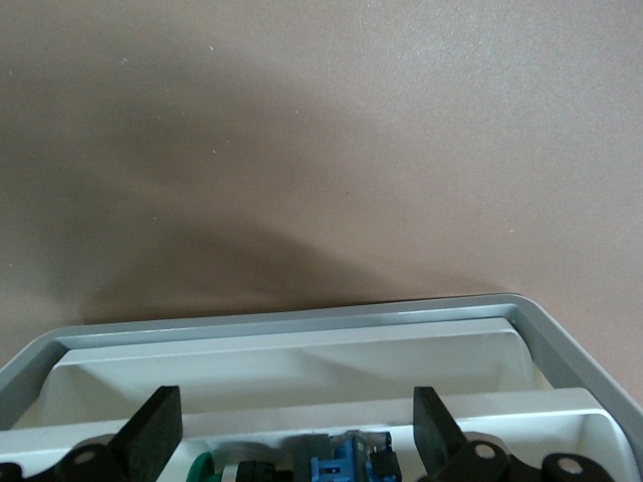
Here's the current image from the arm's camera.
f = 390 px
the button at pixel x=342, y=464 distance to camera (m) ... 0.14
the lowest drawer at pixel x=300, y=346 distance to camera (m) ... 0.20
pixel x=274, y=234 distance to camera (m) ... 0.21
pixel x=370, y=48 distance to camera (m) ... 0.17
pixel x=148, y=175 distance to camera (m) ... 0.19
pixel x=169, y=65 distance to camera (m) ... 0.17
